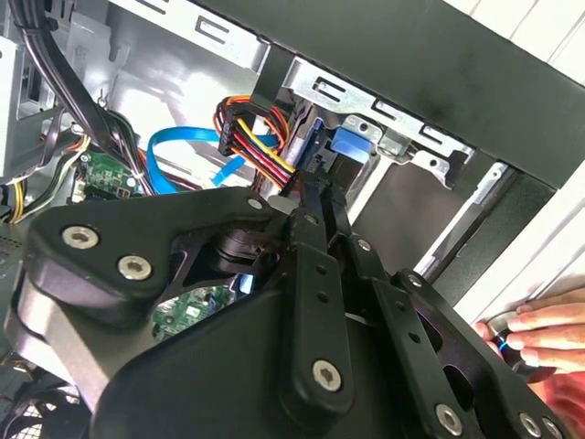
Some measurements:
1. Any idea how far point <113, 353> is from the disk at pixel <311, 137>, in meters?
0.128
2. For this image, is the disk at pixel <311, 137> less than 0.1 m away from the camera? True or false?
False.
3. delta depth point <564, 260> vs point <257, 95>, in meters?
0.236
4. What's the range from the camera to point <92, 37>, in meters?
0.226
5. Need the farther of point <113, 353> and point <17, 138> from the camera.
point <17, 138>
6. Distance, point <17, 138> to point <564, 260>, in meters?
0.487
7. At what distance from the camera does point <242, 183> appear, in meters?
0.335
